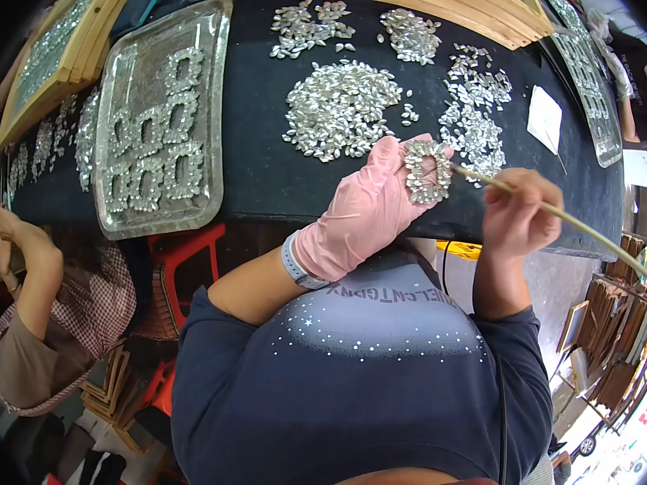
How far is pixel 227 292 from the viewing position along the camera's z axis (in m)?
0.275

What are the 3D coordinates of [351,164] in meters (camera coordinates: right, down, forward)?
(0.028, -0.079, 0.242)

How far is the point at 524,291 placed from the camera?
0.246 metres

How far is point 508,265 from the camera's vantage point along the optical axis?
204 mm

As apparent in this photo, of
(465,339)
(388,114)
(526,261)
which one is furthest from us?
(526,261)

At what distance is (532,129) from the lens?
0.757 feet

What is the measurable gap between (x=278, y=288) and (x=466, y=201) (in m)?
0.235

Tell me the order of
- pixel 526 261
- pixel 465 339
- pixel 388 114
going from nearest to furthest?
1. pixel 465 339
2. pixel 388 114
3. pixel 526 261

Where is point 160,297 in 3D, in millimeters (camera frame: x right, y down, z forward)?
(-445, 143, 559)

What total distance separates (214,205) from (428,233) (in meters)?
0.229

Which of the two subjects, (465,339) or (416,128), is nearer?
(465,339)

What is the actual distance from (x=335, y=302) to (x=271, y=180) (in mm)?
136

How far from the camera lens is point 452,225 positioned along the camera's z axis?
255 mm

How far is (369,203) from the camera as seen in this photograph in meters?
0.189

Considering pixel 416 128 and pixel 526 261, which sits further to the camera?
pixel 526 261

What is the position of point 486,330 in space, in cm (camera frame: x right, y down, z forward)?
(20.4, 10.9, 24.7)

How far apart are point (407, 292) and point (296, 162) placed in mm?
177

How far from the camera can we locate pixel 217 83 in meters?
0.199

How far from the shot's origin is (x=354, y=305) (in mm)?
226

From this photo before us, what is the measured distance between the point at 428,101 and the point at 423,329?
24.1 centimetres

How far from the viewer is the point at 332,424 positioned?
0.139 m

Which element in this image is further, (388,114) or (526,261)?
(526,261)

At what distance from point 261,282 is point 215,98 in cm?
20.2
